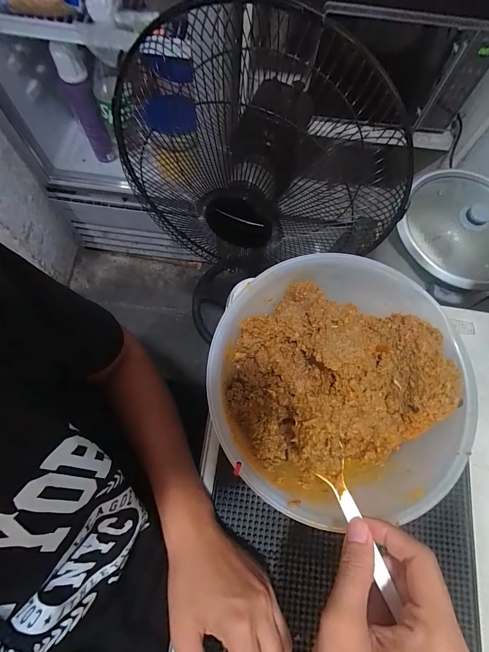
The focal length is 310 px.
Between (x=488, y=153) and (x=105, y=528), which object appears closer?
(x=105, y=528)

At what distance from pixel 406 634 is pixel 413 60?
149.4 centimetres

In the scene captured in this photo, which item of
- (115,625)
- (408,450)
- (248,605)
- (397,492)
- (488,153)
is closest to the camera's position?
(248,605)

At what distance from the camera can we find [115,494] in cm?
28.1

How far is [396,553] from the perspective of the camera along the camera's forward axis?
0.196m

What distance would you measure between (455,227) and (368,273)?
49.7 cm

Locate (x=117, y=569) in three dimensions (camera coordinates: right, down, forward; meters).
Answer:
(-0.141, 0.271, 0.343)

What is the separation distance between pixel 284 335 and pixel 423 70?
4.347ft

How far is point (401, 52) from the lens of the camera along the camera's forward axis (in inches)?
41.16

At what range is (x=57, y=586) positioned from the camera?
10.92 inches

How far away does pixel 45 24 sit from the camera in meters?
0.639

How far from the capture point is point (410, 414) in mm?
294

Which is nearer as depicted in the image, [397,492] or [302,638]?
[397,492]

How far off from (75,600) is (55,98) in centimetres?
122.9

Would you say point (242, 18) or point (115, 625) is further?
point (115, 625)

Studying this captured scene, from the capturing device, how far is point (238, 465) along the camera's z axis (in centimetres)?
25.1

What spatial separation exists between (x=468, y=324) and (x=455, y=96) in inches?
30.77

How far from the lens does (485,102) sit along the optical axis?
797 mm

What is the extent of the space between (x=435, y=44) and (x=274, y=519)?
1.376 m

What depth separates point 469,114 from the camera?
2.770 feet

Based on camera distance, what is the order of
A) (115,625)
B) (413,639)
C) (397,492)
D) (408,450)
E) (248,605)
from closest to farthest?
(413,639)
(248,605)
(397,492)
(408,450)
(115,625)

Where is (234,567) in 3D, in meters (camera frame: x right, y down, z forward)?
(-0.009, 0.210, 0.268)

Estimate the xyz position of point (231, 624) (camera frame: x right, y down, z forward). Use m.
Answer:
(-0.010, 0.227, 0.234)
